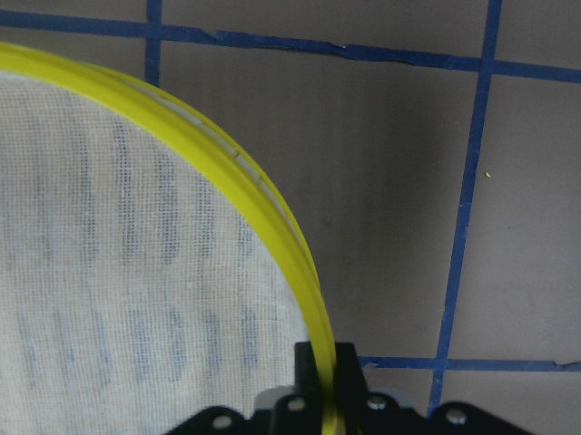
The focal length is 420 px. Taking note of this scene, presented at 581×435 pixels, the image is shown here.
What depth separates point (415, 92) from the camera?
305mm

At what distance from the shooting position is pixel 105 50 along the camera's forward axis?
28.0 cm

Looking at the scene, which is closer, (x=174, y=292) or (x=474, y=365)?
(x=174, y=292)

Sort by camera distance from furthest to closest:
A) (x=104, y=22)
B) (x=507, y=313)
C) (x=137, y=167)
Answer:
(x=507, y=313) → (x=104, y=22) → (x=137, y=167)

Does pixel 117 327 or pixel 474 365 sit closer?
pixel 117 327

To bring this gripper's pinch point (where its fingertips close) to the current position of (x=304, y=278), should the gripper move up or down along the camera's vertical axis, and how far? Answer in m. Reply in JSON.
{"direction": "up", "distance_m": 0.042}

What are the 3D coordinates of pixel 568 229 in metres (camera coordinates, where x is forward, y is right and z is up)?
(0.338, 0.222, -0.010)

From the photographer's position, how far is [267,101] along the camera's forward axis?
0.971 feet

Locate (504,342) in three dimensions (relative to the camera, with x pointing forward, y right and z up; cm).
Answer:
(35.2, 17.7, -10.4)

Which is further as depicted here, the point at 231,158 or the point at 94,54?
the point at 94,54

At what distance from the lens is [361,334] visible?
33.9 cm

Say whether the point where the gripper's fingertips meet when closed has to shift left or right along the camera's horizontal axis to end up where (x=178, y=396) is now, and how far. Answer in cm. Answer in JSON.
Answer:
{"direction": "left", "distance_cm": 6.2}

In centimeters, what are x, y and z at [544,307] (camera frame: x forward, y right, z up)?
(35.0, 20.9, -7.5)

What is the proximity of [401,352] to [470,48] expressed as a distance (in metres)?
0.239

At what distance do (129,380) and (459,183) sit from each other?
26.0 centimetres

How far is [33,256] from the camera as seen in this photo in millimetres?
175

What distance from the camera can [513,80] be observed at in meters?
0.310

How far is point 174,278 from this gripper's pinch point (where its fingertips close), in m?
0.071

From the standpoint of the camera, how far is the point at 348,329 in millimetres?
336

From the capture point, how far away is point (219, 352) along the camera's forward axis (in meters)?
0.179

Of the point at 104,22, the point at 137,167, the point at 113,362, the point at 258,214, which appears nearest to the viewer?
the point at 258,214

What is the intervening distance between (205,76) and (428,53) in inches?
6.20

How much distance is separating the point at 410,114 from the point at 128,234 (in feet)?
0.719

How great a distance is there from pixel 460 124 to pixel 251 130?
0.507 feet

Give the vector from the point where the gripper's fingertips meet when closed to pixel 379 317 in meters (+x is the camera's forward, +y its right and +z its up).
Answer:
(0.177, 0.057, -0.022)

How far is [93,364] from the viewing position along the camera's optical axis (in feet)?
0.613

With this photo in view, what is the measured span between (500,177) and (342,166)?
0.405ft
